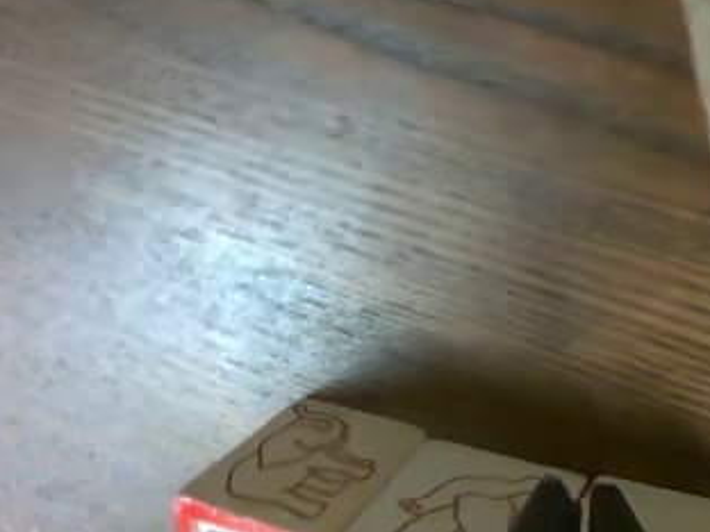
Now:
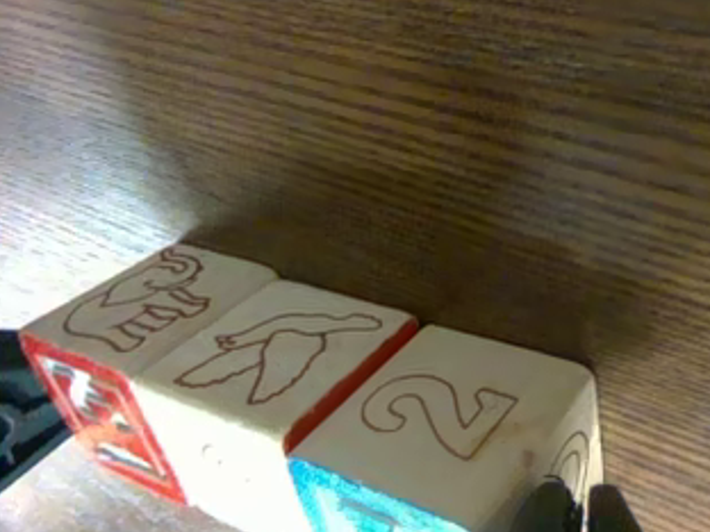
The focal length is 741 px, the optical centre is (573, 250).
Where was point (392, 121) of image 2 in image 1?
[653, 319]
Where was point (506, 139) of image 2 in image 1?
out of view
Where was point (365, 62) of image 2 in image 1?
[642, 266]
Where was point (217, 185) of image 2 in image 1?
[405, 347]
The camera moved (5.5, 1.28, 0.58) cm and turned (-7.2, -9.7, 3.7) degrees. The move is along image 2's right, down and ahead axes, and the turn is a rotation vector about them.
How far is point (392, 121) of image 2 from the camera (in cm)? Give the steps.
Match in image 1: (653, 319)
Lens distortion: small
With the camera's turn undone = (653, 319) rotated by (7.2, 9.7, -3.7) degrees = (785, 217)
Disparity in x = 785 − 392 = 393 px
Pixels from centre = 785 − 573 = 212 px
Depth = (focal length × move right − pixels from centre × move ahead) ÷ disparity = (741 × 5.5 − 212 × 0.58) ÷ 393 = (4075.5 − 122.96) ÷ 393 = 3952.54 ÷ 393 = 10.1 cm
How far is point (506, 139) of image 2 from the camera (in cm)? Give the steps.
Match in image 1: out of view, so can't triangulate
Estimated depth ≈ 9.3 cm
